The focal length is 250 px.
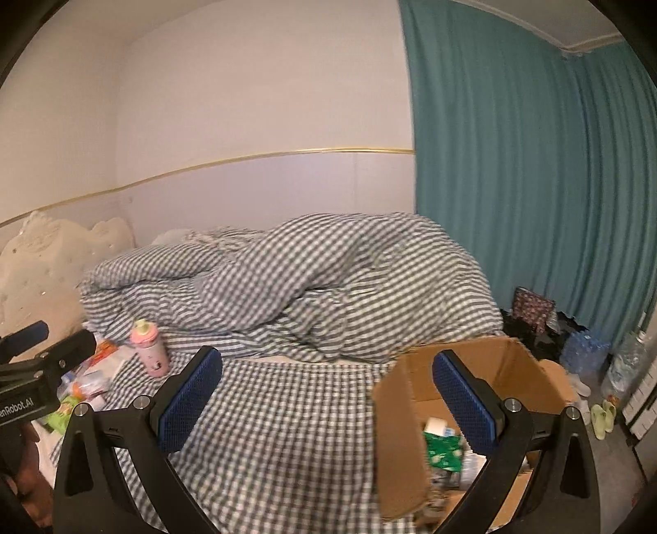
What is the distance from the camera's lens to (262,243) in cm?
57.6

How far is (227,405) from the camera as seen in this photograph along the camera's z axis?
1.564ft

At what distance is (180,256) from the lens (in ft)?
2.30

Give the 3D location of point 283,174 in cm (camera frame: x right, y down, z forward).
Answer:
(-24.6, -55.3, 130.5)

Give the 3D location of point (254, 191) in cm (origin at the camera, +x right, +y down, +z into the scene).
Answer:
(-42.1, -47.7, 134.3)

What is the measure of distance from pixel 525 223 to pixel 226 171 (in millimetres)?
1992

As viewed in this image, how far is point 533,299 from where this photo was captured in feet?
4.74

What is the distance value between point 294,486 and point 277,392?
0.24 m

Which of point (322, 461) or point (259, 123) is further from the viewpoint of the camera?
point (259, 123)

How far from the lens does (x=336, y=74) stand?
1.07 m

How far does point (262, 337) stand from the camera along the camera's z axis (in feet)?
2.08

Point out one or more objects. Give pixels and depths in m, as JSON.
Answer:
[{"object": "cardboard box", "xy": [405, 435], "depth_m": 0.276}, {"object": "green packet", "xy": [444, 447], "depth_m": 0.281}]

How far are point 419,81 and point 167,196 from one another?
5.619 ft

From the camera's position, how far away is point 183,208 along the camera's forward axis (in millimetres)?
1391

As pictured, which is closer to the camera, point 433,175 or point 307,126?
point 307,126

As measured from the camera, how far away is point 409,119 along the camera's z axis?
3.765ft

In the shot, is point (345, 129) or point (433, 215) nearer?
point (345, 129)

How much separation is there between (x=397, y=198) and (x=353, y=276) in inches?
34.67
